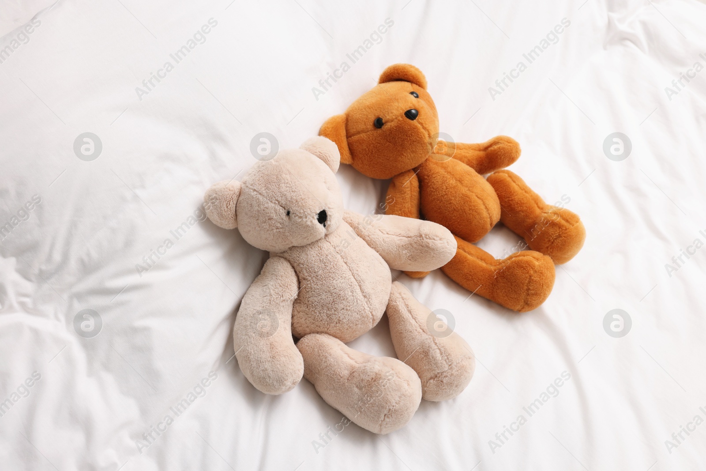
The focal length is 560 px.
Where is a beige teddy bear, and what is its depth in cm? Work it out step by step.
Position in the image: (337, 292)
Endpoints: (253, 167), (414, 412)
Apparent size = sqrt((414 - 253)**2 + (412 - 167)**2) = 293 px
True size ~ 33.3 cm
Distance = focal length * true size / apparent size = 560 * 33.3 / 293 = 63.6 cm
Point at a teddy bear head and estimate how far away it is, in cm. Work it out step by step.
Position in the image: (282, 198)
Endpoints: (215, 222), (335, 178)
Apparent size = sqrt((335 - 215)**2 + (222 - 178)**2) = 128 px
True size ~ 14.1 cm
Distance = focal length * true size / apparent size = 560 * 14.1 / 128 = 61.7 cm
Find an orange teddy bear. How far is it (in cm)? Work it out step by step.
Position in the image: (457, 188)
Endpoints: (357, 99), (552, 280)
Apparent size = sqrt((552 - 357)**2 + (280 - 99)**2) = 266 px
True size ~ 35.6 cm
Distance = focal length * true size / apparent size = 560 * 35.6 / 266 = 74.9 cm
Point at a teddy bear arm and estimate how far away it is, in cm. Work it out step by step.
Position in the image: (268, 329)
Endpoints: (268, 393), (271, 258)
Apparent size = sqrt((271 - 268)**2 + (393 - 258)**2) = 135 px
True size ~ 14.8 cm
Distance = focal length * true size / apparent size = 560 * 14.8 / 135 = 61.4 cm
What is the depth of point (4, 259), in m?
0.587
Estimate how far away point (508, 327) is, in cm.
73.2
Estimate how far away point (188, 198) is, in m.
0.625
